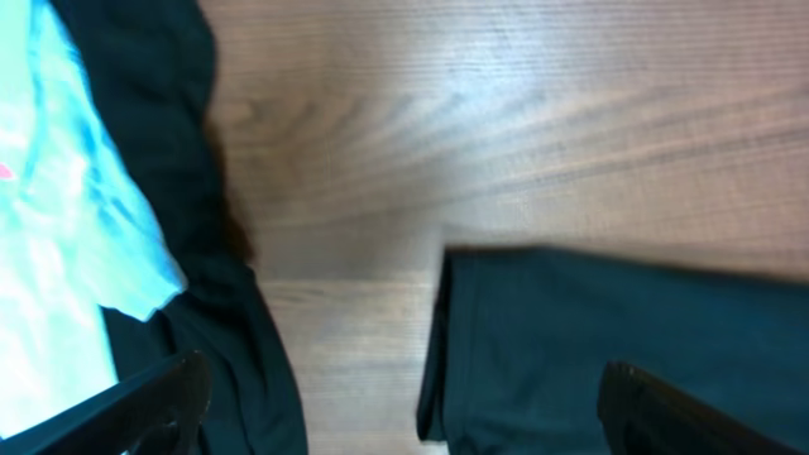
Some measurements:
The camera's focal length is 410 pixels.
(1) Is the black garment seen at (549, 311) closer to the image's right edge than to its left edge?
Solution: yes
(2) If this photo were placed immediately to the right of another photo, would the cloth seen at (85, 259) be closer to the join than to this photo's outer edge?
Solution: yes
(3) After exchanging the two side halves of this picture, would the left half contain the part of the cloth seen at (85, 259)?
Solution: no
